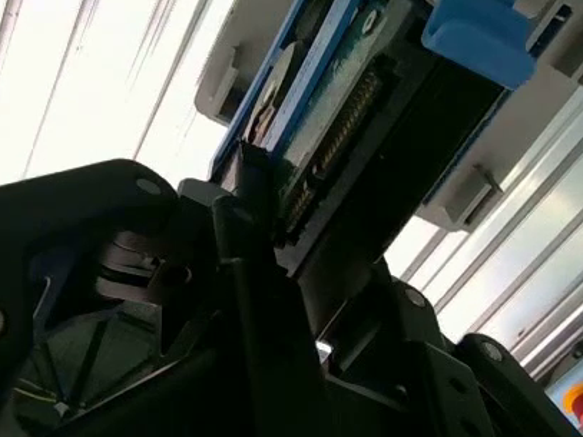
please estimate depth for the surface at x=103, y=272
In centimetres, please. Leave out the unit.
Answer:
10.3
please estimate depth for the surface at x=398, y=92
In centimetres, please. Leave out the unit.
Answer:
10.5
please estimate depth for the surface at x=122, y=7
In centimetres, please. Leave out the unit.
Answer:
33.5
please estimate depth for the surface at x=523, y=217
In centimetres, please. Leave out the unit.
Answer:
41.7
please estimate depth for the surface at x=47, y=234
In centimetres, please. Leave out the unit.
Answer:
8.5
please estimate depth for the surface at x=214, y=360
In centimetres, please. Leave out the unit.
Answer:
8.4
